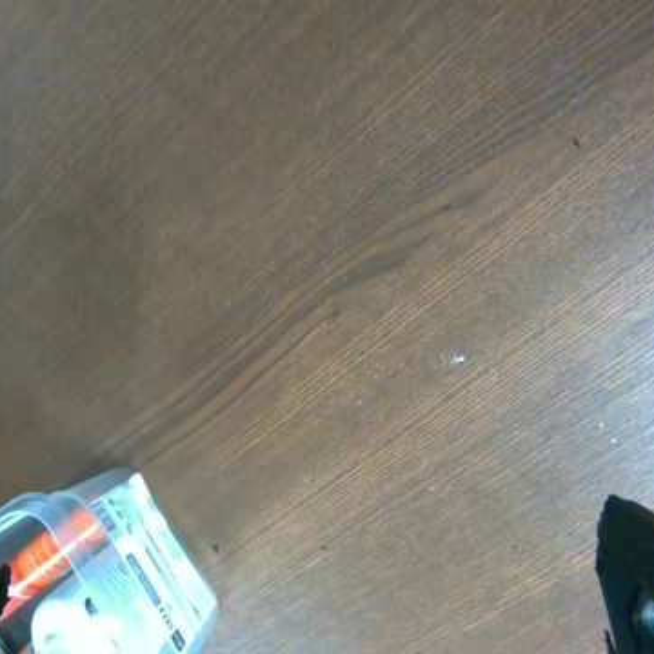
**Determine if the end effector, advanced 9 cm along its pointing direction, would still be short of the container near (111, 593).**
Yes.

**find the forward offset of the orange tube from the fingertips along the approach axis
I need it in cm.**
About 13.4 cm.

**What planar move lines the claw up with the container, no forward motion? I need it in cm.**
7.8 cm to the left, 16.8 cm down.

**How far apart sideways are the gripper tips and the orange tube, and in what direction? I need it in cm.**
11.1 cm to the left.

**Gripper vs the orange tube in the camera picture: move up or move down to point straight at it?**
Down.

